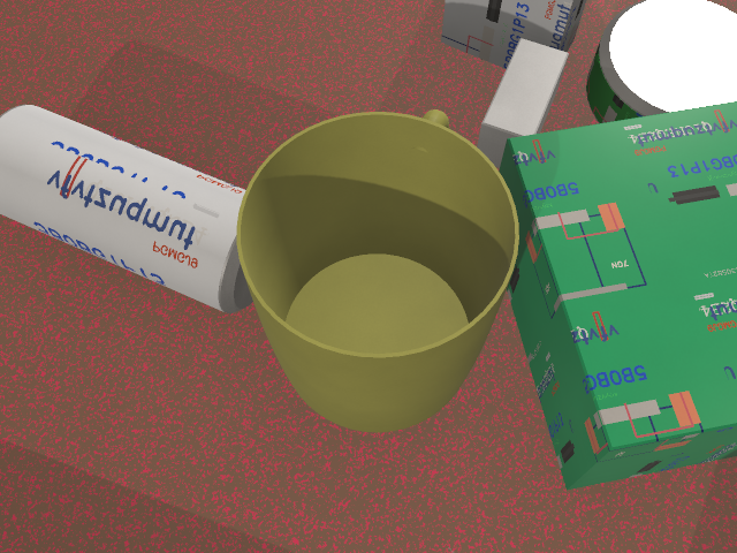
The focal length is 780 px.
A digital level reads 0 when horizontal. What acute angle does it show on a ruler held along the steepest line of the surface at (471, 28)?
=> 90 degrees.
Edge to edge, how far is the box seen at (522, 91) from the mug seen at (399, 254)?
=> 4 centimetres.
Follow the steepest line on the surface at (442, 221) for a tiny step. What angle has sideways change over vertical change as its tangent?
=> 2 degrees.
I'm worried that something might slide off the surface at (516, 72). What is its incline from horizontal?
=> 0 degrees.
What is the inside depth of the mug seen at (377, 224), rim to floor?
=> 10 centimetres.
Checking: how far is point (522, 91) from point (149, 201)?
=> 18 centimetres.
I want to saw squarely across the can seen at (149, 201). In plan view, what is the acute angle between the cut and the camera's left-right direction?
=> 64 degrees.
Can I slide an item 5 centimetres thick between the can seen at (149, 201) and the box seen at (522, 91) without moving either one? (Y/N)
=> Y.
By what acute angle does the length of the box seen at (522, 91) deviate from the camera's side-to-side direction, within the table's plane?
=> 67 degrees.
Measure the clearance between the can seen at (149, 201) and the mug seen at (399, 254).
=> 1 centimetre.
